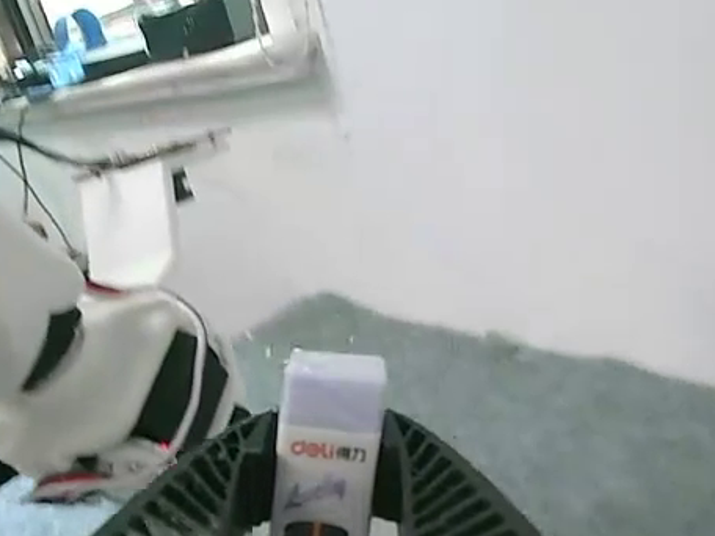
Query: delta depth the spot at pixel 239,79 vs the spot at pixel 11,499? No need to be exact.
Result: 9 centimeters
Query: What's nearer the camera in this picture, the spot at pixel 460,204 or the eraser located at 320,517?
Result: the eraser located at 320,517
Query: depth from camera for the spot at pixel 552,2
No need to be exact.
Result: 45 centimeters
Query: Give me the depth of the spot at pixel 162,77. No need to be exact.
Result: 74 centimeters
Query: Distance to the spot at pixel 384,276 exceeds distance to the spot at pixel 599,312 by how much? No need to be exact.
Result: 16 centimeters
